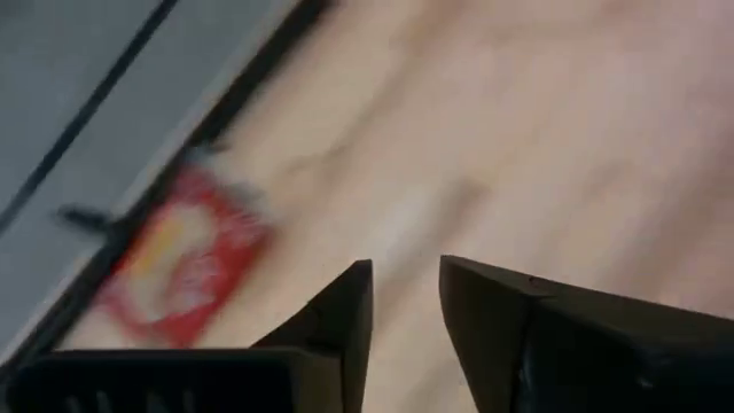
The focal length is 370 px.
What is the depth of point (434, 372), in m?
0.289
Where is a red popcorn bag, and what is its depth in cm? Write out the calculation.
Location: (200, 242)
Edges: (137, 334), (238, 186)
Apparent size = sqrt((238 - 137)^2 + (334 - 186)^2) = 179 px
Actual size: about 16.2 cm
Distance = focal length * actual size / apparent size = 370 * 16.2 / 179 = 33.5 cm
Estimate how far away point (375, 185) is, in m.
0.327
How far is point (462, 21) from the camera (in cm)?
33.8
